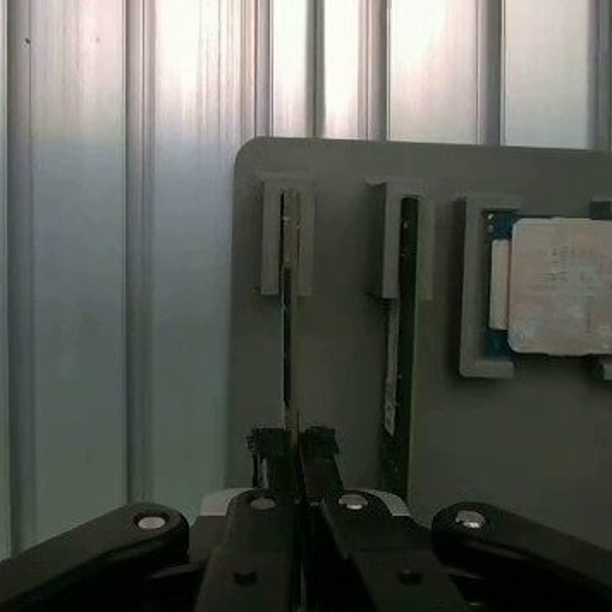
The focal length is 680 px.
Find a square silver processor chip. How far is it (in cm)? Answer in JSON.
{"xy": [571, 305], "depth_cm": 21.3}
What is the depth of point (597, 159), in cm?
22.7
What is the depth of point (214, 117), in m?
0.229
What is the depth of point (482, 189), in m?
0.225
